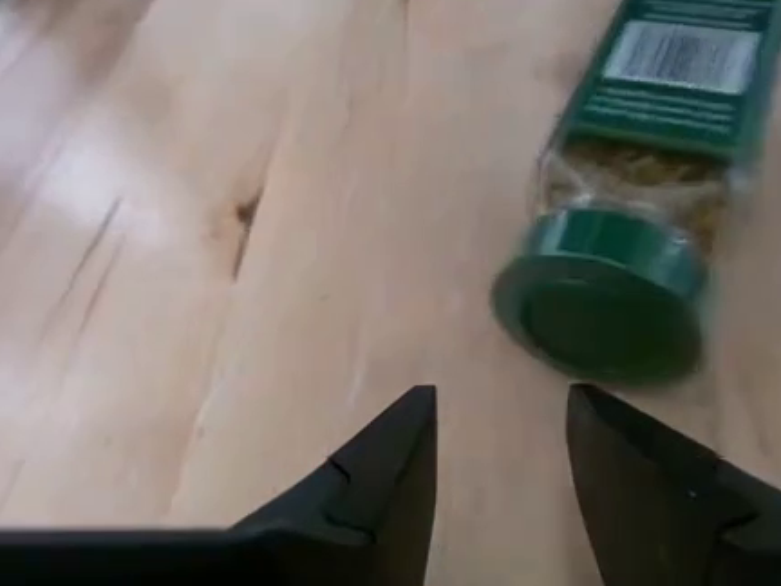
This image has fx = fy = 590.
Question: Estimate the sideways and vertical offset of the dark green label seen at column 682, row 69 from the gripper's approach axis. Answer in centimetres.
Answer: The gripper should go 4.2 centimetres right and 6.2 centimetres up.

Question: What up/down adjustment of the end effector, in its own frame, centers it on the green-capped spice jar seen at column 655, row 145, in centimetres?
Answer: You'd move 4.7 centimetres up.

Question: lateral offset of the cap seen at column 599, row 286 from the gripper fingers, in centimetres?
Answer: 1.8 centimetres right.

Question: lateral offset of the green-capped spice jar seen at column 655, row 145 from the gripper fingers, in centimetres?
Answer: 3.2 centimetres right.

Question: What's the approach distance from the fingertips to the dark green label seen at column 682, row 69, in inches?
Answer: Roughly 1.8 inches ahead of the tips.

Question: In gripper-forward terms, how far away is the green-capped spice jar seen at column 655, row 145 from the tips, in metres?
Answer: About 0.030 metres.

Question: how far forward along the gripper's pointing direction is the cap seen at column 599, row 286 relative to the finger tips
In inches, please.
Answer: About 0.5 inches along the axis.

